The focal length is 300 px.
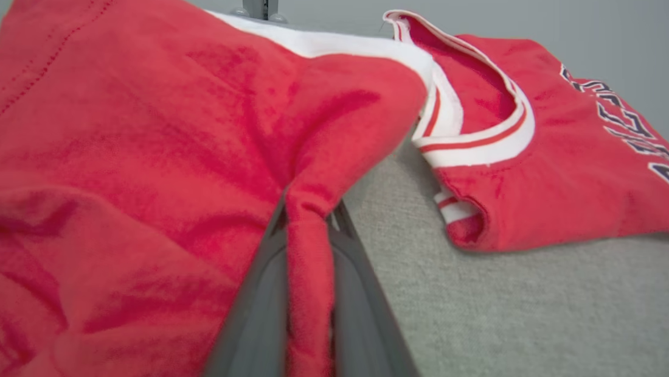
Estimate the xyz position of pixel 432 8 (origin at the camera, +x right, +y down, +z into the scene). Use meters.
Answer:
(0.160, -0.296, 0.482)

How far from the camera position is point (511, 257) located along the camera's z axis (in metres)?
0.139

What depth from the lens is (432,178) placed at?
0.157 metres

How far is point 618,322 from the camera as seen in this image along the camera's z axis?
13.2 centimetres

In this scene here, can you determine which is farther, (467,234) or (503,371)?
(467,234)

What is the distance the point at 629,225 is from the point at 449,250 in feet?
0.337

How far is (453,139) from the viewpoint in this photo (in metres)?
0.145

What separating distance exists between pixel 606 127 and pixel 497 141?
0.348 ft

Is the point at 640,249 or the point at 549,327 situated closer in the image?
the point at 549,327

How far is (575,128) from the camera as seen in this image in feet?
0.598

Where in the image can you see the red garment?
(139, 143)

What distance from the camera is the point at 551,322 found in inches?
4.91

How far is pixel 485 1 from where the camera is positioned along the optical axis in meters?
0.468

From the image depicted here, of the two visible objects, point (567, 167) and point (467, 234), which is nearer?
point (467, 234)

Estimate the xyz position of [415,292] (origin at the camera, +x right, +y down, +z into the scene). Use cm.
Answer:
(3.1, 4.0, 11.9)

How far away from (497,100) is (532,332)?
0.128 meters

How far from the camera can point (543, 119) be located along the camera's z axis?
0.590ft

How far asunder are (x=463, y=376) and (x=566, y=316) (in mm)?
57
